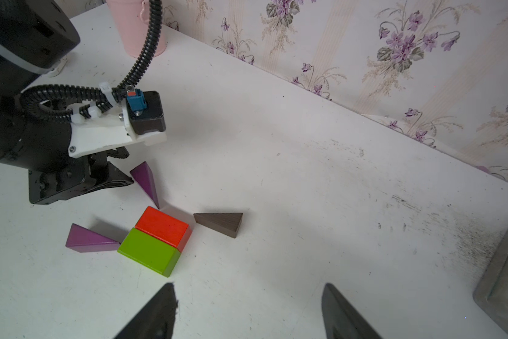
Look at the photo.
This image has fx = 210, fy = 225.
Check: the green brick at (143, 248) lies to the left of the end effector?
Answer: yes
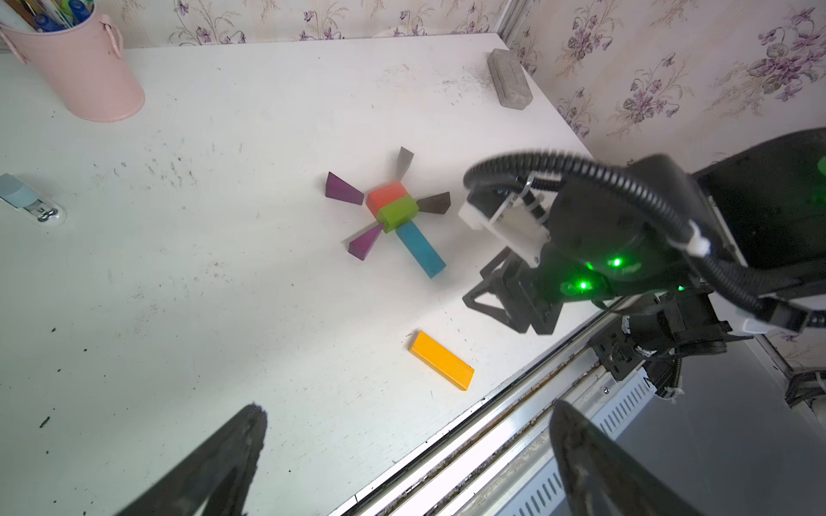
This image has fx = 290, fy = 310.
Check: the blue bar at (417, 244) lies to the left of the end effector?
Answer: no
